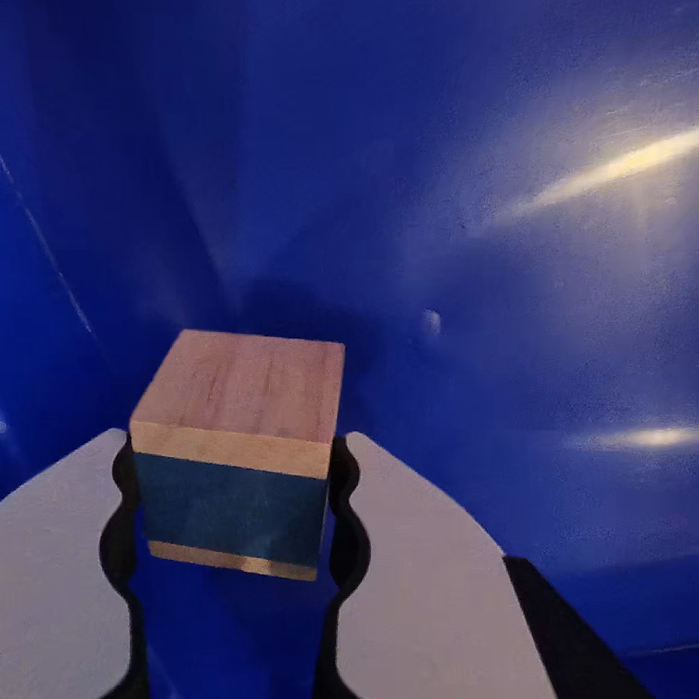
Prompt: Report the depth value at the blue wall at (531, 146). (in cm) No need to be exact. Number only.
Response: 16

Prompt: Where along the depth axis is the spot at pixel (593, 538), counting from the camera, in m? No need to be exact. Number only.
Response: 0.19

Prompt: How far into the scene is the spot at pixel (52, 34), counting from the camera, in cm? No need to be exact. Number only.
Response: 15

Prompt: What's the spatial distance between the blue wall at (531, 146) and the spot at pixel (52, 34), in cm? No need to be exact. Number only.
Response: 11

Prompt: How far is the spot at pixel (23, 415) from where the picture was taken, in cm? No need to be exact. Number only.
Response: 14

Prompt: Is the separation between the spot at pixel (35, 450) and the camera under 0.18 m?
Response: Yes.

